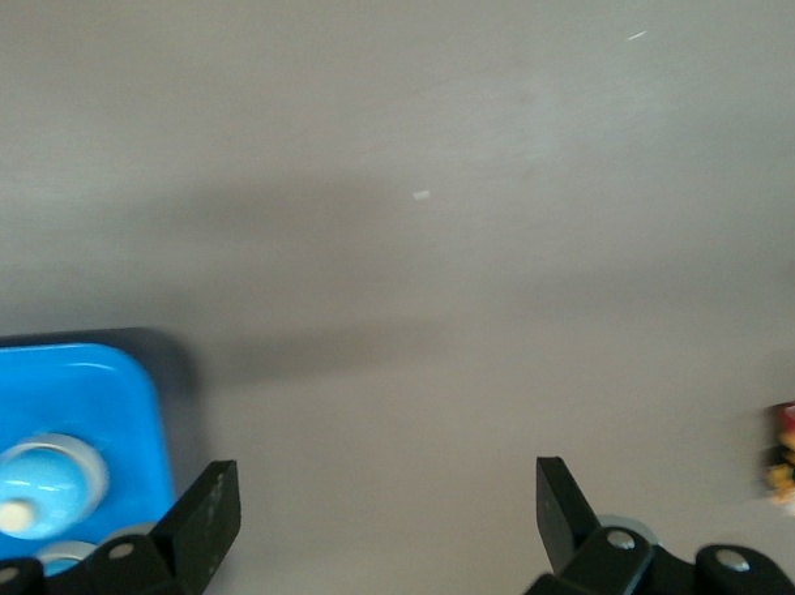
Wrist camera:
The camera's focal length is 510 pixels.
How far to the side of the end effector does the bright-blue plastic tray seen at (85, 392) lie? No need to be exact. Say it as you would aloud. twenty-one centimetres left
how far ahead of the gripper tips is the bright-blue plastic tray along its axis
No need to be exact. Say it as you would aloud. seventeen centimetres
